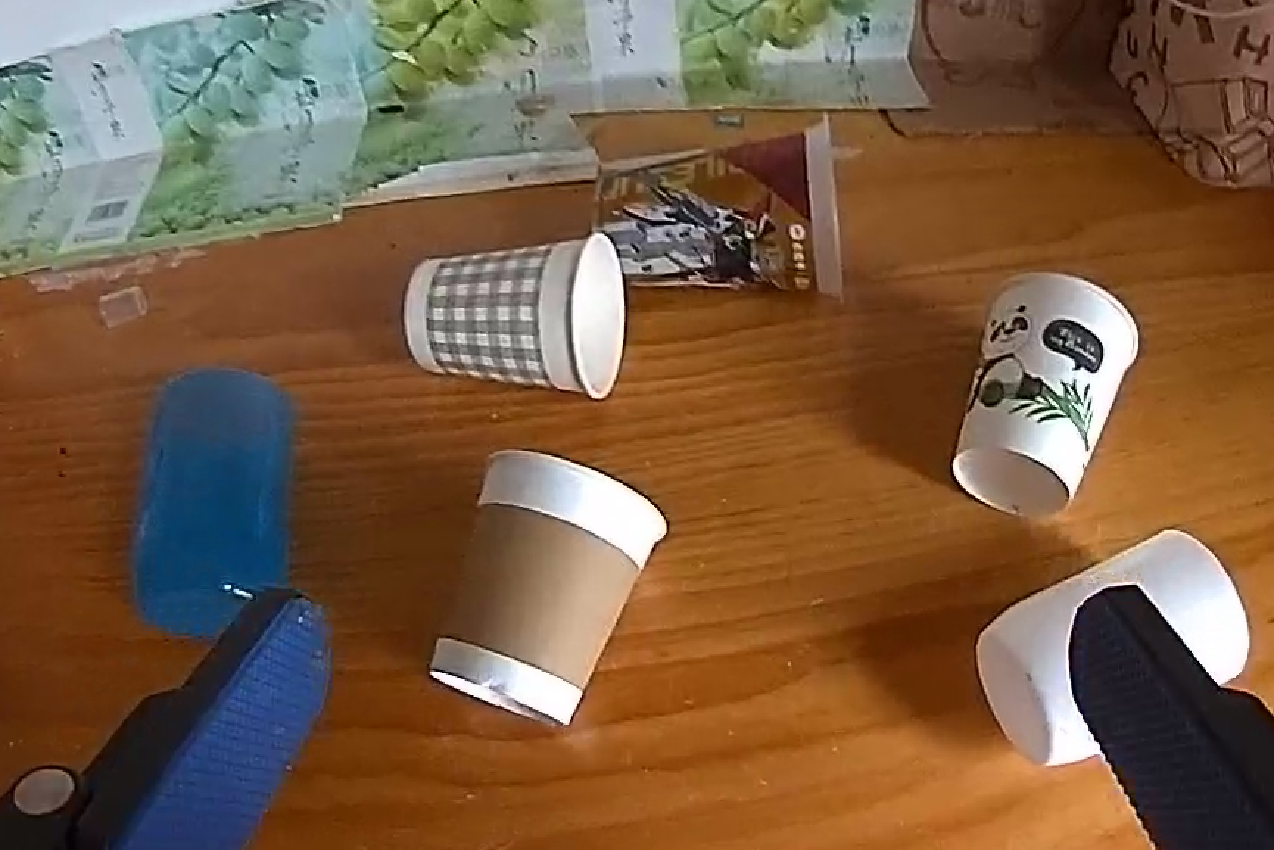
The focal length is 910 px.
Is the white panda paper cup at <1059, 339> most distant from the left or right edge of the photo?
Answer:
left
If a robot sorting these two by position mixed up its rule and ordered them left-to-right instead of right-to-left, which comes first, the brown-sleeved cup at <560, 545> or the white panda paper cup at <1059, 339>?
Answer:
the brown-sleeved cup
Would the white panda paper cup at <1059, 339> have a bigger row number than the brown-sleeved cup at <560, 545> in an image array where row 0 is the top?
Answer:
no
